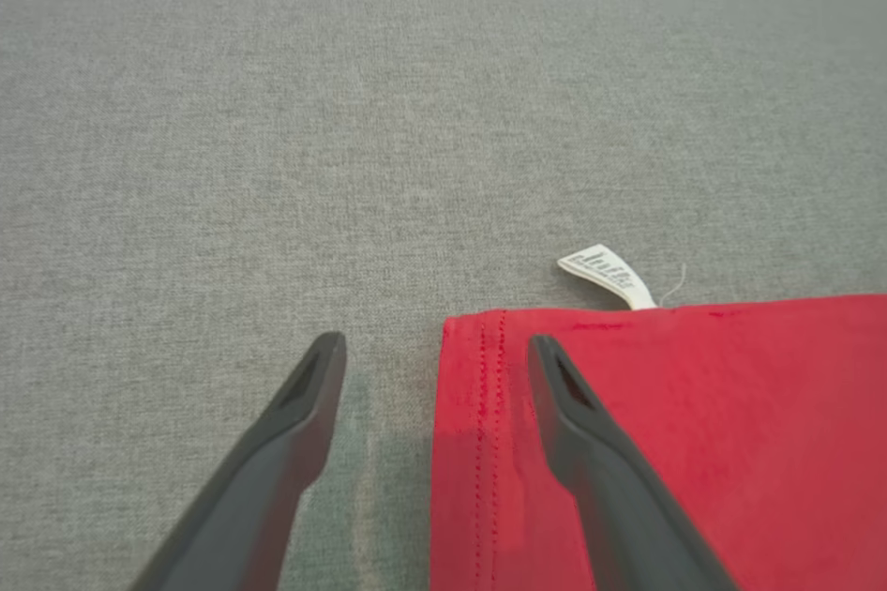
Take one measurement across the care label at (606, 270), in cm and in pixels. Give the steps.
True size ≈ 3.0 cm
Edges: (576, 253), (651, 296)
Size in pixels = √((651 − 576)² + (296 − 253)²) = 86 px
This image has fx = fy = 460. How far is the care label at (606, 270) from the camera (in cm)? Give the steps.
Depth = focal length × true size ÷ size in pixels = 460 × 3.0 ÷ 86 = 16.0 cm
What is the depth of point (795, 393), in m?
0.15
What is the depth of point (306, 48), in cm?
19.0
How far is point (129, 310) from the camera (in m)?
0.14
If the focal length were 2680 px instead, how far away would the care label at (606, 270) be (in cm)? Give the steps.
Depth = focal length × true size ÷ size in pixels = 2680 × 3.0 ÷ 86 = 93.5 cm
